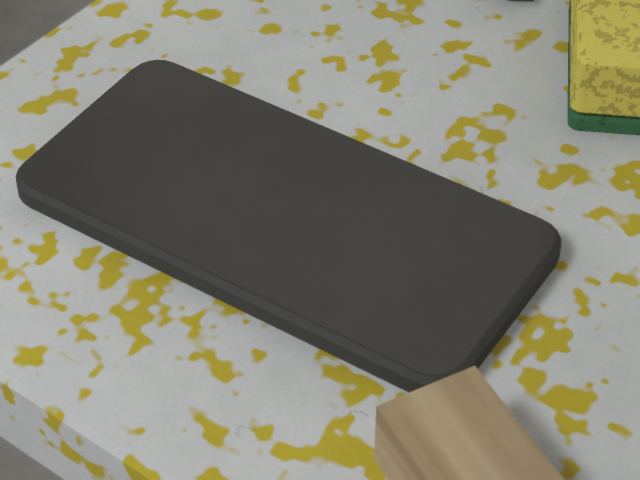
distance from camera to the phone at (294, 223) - 0.436 m
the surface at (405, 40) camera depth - 0.506 m
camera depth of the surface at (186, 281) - 0.428 m
